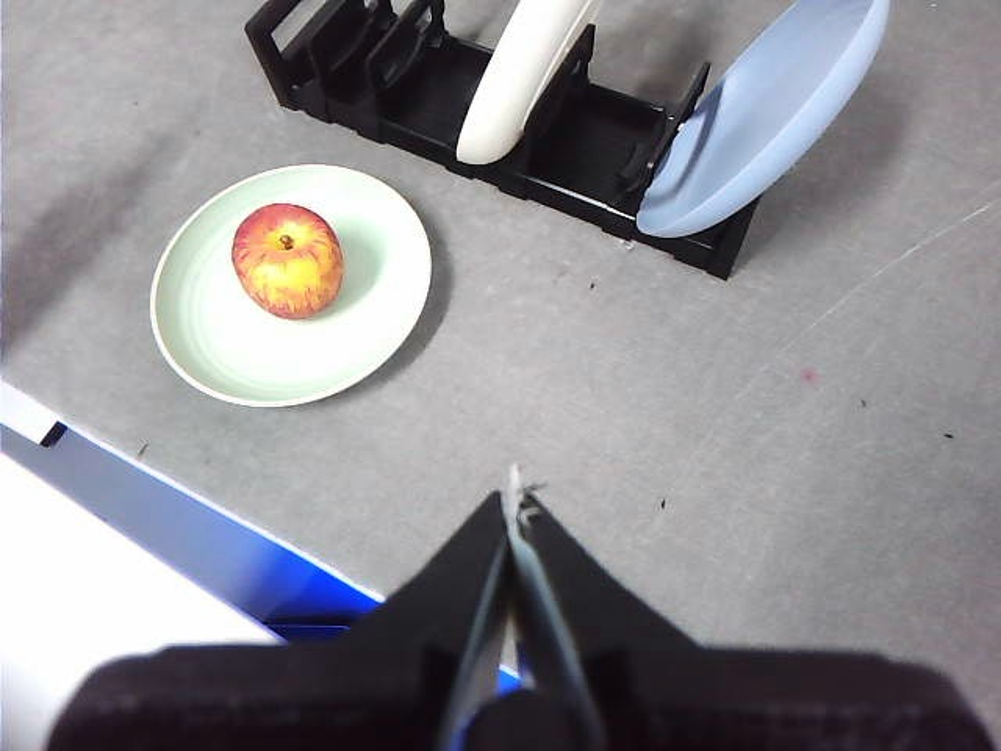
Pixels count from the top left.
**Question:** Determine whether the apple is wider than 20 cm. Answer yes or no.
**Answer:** no

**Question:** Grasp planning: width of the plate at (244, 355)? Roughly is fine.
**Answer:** 20 cm

